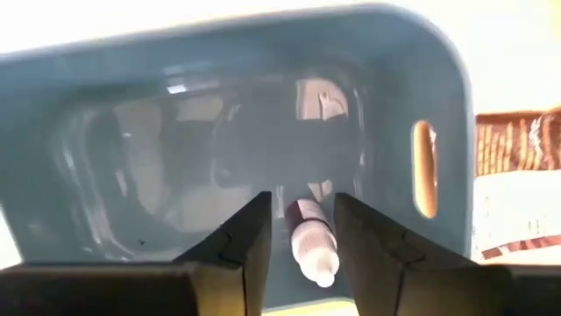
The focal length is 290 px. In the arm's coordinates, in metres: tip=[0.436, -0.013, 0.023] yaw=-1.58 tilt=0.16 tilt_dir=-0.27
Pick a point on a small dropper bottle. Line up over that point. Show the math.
Small dropper bottle: at (312, 237)
Spot straight below the gripper: (298, 182)
Error right in the image ≈ 0.002 m
Error up in the image ≈ -0.012 m
Image right, in the arm's axes = (cos(yaw), sin(yaw)) = (cos(-1.58), sin(-1.58)) = (-0.009, -1.000)
Image up, in the arm's axes = (-sin(yaw), cos(yaw)) = (1.000, -0.009)
Move = error right * image right + error up * image up = 0.002 * (-0.009, -1.000) + (-0.012) * (1.000, -0.009) = (-0.012, -0.002) m
Goal = tip + move = (0.436, -0.013) + (-0.012, -0.002) = (0.424, -0.015) m
Length of the move = sqrt((-0.012)^2 + (-0.002)^2) = 0.012 m
Lined up to begin with (within 0.02 m)? 0.012 < 0.02, so yes
